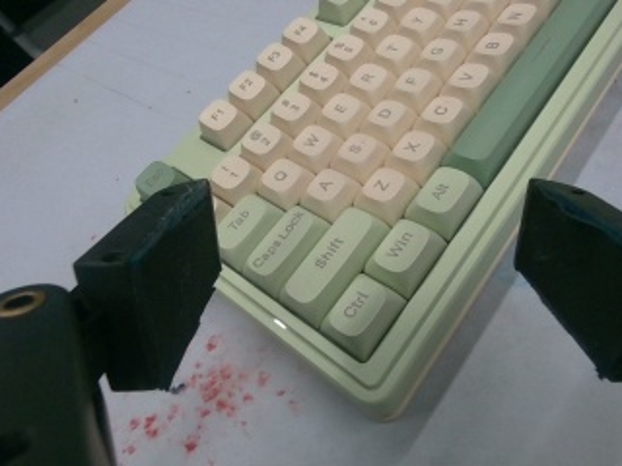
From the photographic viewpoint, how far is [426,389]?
0.436 ft

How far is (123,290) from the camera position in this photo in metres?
0.07

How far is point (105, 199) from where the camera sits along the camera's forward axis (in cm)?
24.8

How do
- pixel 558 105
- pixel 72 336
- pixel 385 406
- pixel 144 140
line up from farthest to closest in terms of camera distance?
1. pixel 144 140
2. pixel 558 105
3. pixel 385 406
4. pixel 72 336

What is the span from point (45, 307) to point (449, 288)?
102 mm

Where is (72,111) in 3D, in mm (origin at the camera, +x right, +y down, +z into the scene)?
(-170, -87, 317)

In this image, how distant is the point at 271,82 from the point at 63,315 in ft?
0.49

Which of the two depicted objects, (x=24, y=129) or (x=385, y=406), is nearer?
(x=385, y=406)

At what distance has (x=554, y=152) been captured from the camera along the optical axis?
14.3 cm

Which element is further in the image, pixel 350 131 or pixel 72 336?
pixel 350 131

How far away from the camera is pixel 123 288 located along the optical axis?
0.07m

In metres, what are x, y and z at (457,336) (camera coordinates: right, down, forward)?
(0.049, 0.035, 0.138)

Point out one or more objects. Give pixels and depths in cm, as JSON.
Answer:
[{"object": "keyboard", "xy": [391, 125], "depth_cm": 15.6}]

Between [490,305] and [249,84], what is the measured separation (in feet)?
0.45

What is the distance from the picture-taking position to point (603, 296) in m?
0.07

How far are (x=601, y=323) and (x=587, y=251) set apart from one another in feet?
0.05

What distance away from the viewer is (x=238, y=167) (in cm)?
16.8

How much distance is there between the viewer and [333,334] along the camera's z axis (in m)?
0.13
